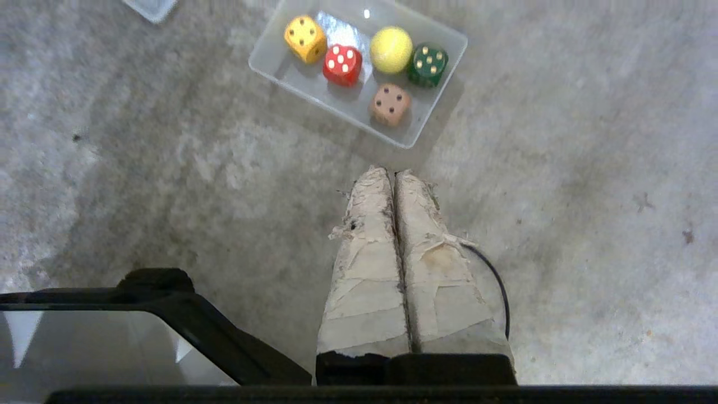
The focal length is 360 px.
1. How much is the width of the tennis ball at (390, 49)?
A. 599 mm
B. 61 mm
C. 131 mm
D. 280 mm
B.
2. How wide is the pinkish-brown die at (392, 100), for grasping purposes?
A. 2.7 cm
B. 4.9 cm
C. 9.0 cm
B.
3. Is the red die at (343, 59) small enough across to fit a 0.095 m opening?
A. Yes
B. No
A.
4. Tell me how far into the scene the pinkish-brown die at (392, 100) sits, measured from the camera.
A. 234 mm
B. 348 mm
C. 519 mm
C.
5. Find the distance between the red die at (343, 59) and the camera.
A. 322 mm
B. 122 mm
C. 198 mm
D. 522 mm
D.
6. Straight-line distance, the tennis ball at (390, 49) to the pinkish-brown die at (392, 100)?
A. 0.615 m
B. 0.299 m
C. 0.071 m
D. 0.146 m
C.
